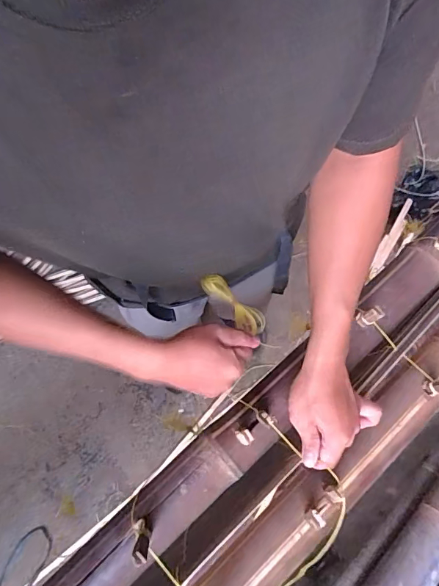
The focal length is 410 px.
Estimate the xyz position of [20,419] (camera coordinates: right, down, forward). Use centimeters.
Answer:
(-67.1, 42.7, 138.5)

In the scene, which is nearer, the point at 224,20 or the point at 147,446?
the point at 224,20

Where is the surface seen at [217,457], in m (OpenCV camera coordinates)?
(-0.002, 0.200, 0.500)

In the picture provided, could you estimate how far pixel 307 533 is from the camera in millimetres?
481

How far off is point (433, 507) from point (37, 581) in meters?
1.160

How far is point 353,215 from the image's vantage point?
16.83 inches

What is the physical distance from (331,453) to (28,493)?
1232mm

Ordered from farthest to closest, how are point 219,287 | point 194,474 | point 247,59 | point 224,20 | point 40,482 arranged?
point 40,482 > point 219,287 > point 194,474 > point 247,59 > point 224,20

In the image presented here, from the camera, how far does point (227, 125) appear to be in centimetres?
26.6

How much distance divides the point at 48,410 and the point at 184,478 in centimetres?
108.1

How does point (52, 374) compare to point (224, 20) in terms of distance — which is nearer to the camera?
point (224, 20)

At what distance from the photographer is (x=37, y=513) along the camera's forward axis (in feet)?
4.265

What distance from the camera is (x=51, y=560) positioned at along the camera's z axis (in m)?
1.280

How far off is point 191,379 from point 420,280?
346 millimetres

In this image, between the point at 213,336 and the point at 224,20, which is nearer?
the point at 224,20

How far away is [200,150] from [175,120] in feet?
0.114

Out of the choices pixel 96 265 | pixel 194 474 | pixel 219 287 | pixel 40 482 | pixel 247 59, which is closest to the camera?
pixel 247 59

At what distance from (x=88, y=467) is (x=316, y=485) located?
108.1 centimetres

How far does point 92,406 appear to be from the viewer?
4.699 ft

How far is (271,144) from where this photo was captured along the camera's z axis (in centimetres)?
30.6

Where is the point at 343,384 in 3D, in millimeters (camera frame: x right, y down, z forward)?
(138, 101, 454)

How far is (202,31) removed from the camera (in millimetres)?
207

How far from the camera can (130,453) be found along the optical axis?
54.25 inches
